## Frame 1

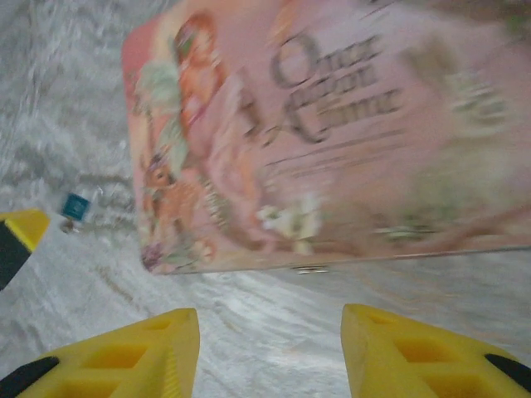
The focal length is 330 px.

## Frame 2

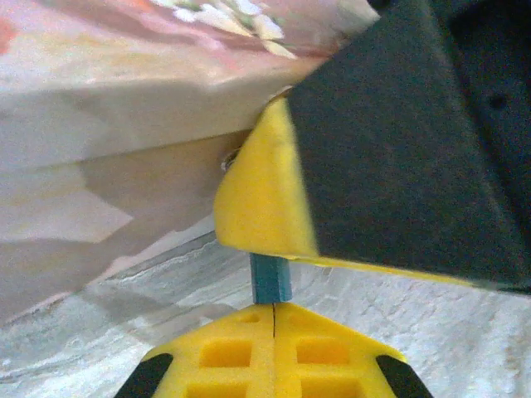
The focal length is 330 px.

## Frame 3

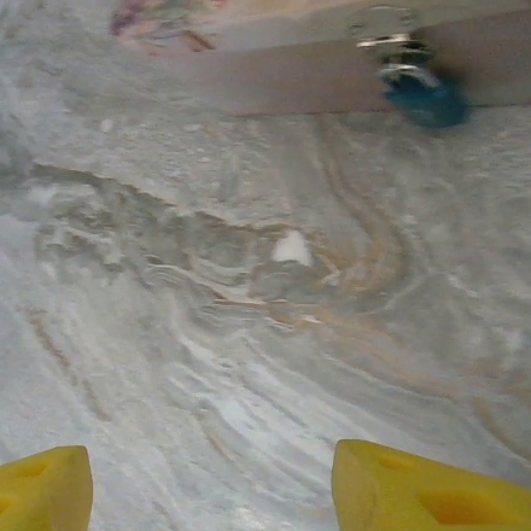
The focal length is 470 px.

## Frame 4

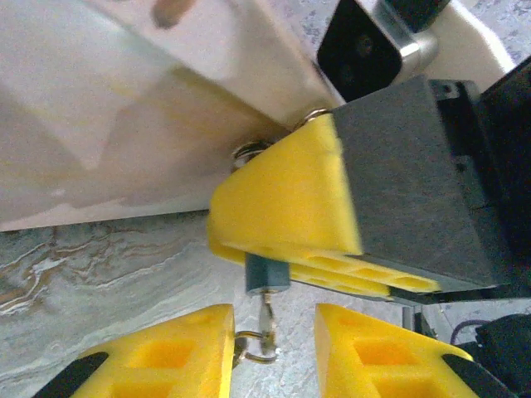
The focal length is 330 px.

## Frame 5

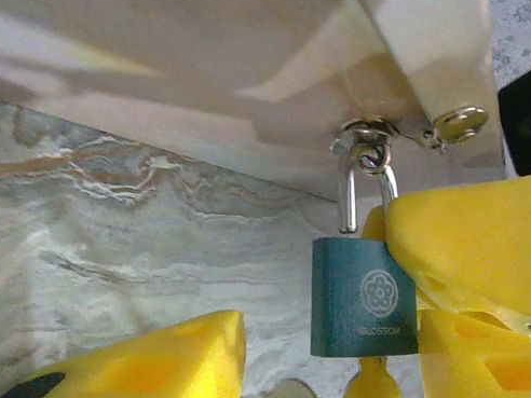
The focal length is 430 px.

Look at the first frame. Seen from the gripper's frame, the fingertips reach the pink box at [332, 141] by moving 33mm right, 28mm up and 92mm forward.
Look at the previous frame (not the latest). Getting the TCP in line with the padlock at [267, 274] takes 2mm left and 18mm up.
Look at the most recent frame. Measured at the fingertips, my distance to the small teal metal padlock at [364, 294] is 11mm.
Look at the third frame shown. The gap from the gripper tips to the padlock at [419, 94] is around 155mm.
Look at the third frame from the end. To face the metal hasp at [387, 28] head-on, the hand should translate 58mm right and 83mm up.
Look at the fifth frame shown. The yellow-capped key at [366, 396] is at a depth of 95mm.
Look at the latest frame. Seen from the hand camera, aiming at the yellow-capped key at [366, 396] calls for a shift down.
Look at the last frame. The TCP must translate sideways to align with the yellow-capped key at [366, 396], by 8mm right.
